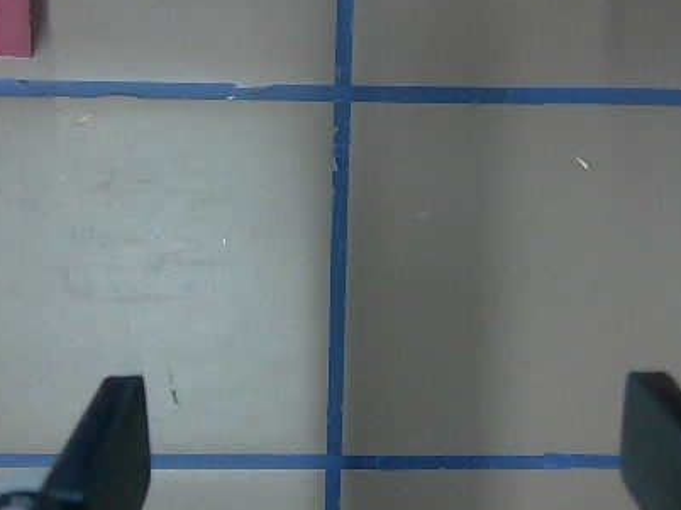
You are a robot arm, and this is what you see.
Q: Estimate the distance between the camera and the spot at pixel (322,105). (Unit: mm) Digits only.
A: 468
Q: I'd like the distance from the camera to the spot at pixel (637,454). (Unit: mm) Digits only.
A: 142
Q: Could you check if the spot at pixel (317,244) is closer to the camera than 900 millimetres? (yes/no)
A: Yes.
